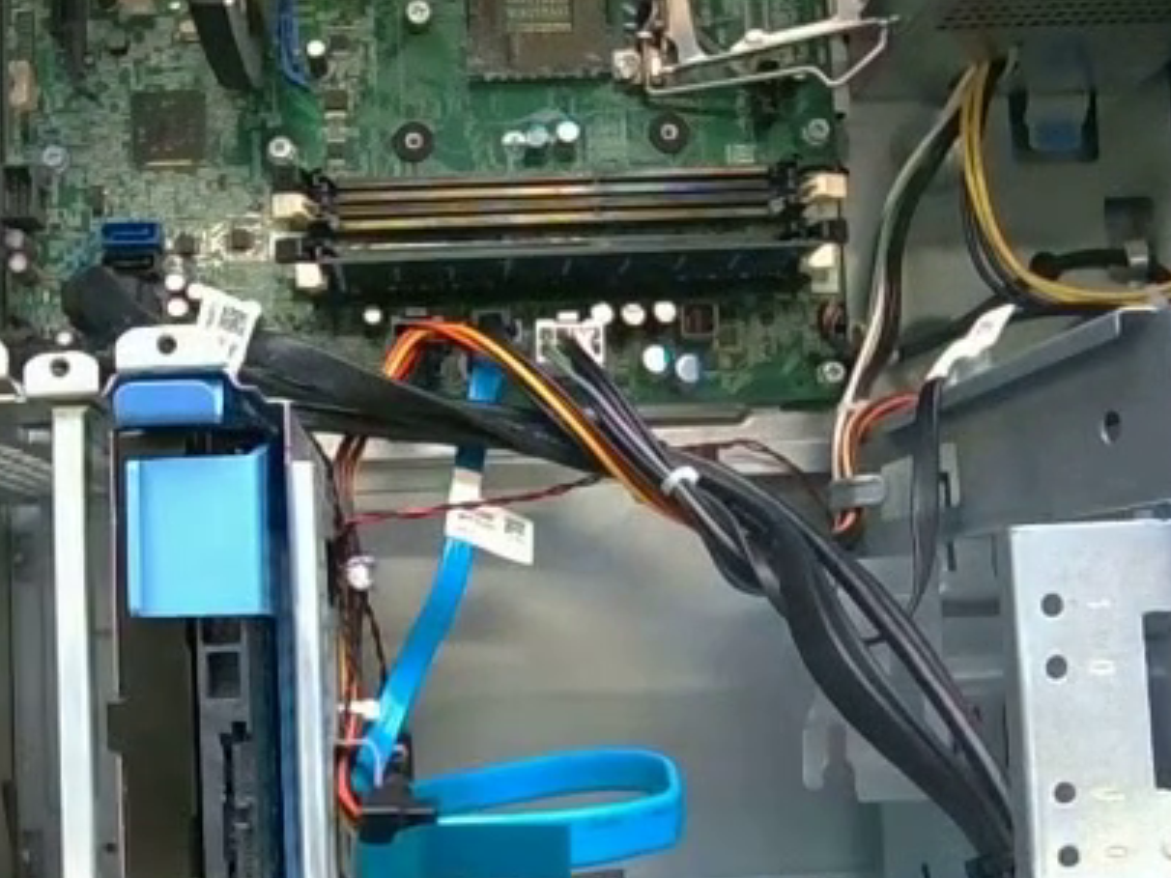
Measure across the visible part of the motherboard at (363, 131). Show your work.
True size ~ 24.3 cm
Edge pixels: (7, 131), (839, 131)
Apparent size = 839 - 7 = 832 px
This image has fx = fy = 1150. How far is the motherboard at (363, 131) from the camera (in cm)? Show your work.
Distance from the camera = focal length * true size / apparent size = 1150 * 24.3 / 832 = 33.6 cm
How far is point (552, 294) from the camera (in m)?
0.325
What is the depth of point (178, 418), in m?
0.185
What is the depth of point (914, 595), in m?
0.260
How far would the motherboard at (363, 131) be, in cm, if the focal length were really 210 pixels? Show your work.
Distance from the camera = focal length * true size / apparent size = 210 * 24.3 / 832 = 6.1 cm
